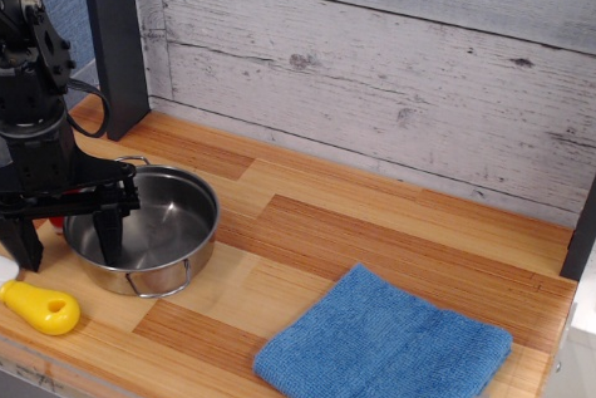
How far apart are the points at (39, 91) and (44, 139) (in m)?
0.031
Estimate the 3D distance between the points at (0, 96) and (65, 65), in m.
0.041
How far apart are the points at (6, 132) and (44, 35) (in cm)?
5.8
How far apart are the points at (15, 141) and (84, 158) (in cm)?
5.9
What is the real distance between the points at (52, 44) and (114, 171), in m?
0.084
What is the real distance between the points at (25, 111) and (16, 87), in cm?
1.5
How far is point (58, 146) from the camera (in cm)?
43.1
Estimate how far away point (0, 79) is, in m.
0.398
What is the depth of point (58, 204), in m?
0.467
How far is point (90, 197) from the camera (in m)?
0.470
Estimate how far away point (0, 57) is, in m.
0.403
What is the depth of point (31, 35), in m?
0.380
